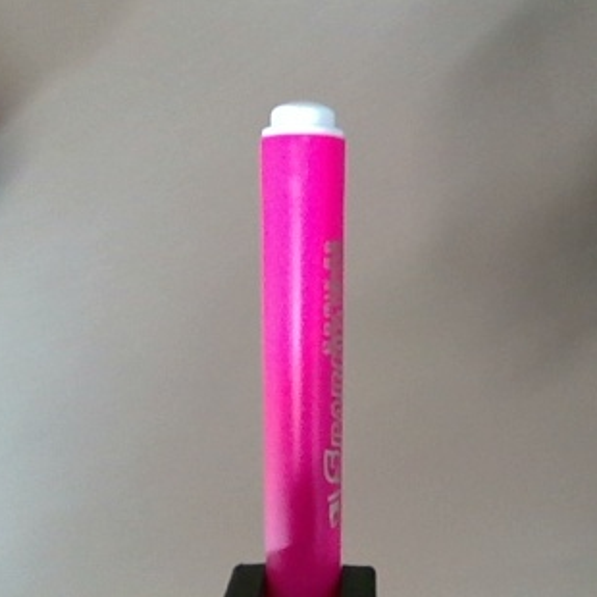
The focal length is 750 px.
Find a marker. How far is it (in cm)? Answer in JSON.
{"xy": [301, 141], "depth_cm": 12.5}
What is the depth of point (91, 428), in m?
0.386
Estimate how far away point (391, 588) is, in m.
0.388
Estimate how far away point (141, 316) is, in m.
0.329
